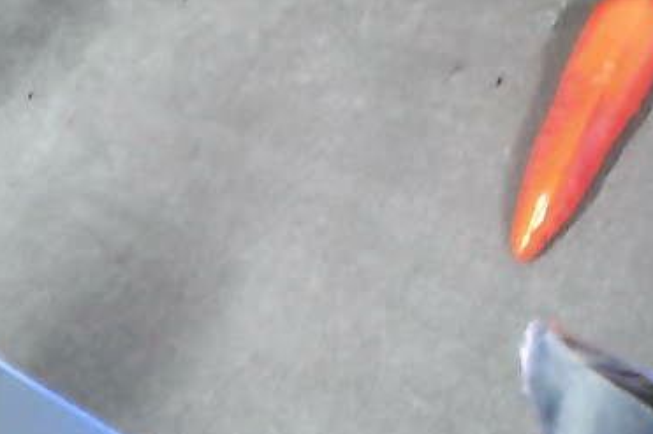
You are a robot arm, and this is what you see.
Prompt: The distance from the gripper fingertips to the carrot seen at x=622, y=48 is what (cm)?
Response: 30.4

